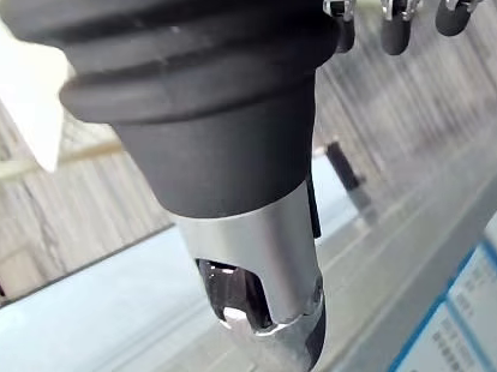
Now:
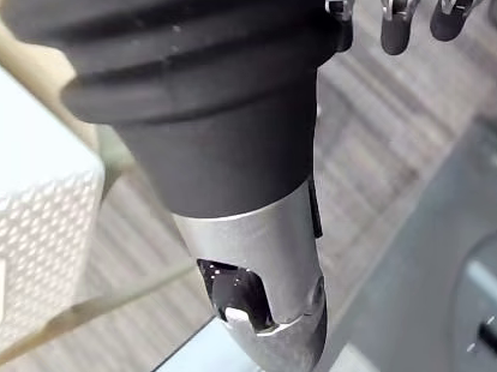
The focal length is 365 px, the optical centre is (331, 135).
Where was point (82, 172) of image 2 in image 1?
hidden
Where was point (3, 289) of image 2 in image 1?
hidden
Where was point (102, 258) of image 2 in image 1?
hidden
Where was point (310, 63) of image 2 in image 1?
on the gripper
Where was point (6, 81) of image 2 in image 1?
out of view
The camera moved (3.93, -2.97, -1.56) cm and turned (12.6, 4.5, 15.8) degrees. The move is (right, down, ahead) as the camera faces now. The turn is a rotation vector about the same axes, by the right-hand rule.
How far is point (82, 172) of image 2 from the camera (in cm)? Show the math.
Same point in image 1: hidden, so can't triangulate
Estimated depth ≈ 33.2 cm
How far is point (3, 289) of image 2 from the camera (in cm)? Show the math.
Same point in image 1: hidden, so can't triangulate
Estimated depth ≈ 29.4 cm
